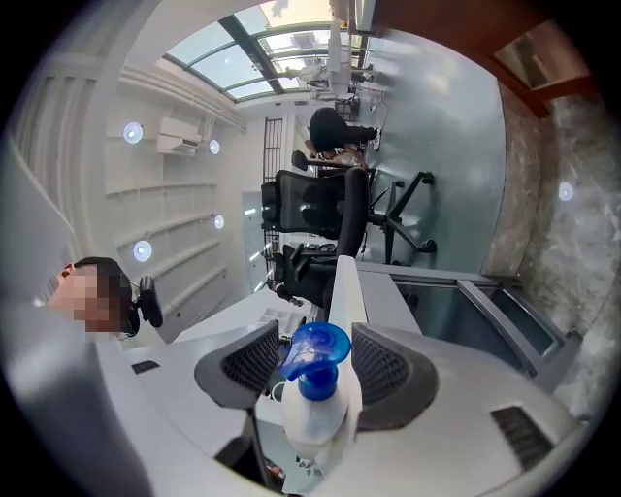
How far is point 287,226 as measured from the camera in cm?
125.9

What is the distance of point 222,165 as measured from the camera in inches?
214.63

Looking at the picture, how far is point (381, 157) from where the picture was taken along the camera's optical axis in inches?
59.43

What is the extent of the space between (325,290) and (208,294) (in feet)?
23.29

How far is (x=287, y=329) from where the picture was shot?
2907 millimetres

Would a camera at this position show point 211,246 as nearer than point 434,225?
No

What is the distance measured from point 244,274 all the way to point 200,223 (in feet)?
10.71

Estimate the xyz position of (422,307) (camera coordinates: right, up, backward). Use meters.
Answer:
(0.533, -0.273, -0.596)

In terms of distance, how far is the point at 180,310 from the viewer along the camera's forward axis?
4267mm

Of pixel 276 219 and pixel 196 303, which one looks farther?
pixel 196 303

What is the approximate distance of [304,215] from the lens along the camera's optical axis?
1.17 metres

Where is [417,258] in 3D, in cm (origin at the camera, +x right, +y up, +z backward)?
(60.0, -4.2, -74.2)

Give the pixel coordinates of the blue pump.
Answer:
[316, 351]

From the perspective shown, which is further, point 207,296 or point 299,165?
point 207,296

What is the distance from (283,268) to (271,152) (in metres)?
5.93

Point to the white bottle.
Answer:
(312,419)

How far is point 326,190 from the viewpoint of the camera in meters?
1.04

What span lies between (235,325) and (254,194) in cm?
596.4

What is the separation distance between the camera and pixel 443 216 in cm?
54.2
